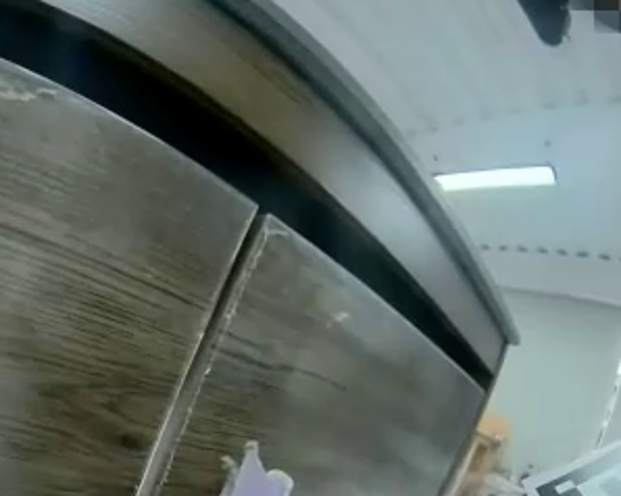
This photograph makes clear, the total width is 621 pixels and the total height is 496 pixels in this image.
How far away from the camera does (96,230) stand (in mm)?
110

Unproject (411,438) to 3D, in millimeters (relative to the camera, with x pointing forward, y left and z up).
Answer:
(254, -101, -167)

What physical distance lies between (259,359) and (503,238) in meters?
4.27

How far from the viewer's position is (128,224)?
0.387 feet

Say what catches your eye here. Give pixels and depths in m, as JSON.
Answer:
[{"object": "purple cloth", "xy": [253, 490], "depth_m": 0.112}]

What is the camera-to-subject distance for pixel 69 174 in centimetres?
10.4

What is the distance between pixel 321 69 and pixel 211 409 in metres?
0.19

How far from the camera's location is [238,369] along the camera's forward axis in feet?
0.48

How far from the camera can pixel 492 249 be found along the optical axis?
400.8 cm

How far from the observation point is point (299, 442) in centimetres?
17.1

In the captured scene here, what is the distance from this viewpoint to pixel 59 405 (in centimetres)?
9.1

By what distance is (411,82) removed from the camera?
8.381 ft

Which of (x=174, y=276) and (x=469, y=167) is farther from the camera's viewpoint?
(x=469, y=167)

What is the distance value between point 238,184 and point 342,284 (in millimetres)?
85

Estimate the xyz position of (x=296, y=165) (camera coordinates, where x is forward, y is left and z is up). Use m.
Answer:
(0.168, 0.006, 0.042)

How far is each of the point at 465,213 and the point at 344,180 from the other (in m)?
3.95

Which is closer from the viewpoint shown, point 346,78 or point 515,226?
point 346,78

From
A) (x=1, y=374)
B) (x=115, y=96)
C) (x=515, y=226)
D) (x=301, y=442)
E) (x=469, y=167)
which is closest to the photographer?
(x=1, y=374)
